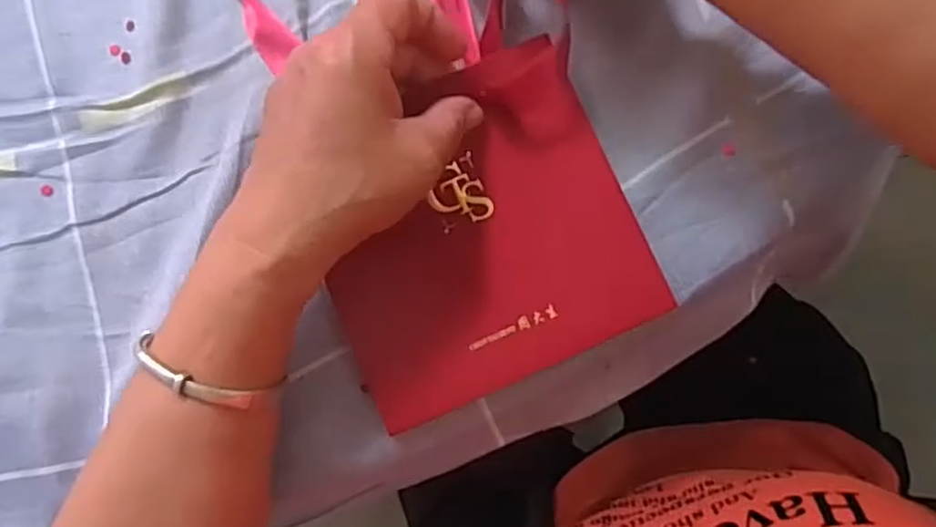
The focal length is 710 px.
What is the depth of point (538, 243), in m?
0.313
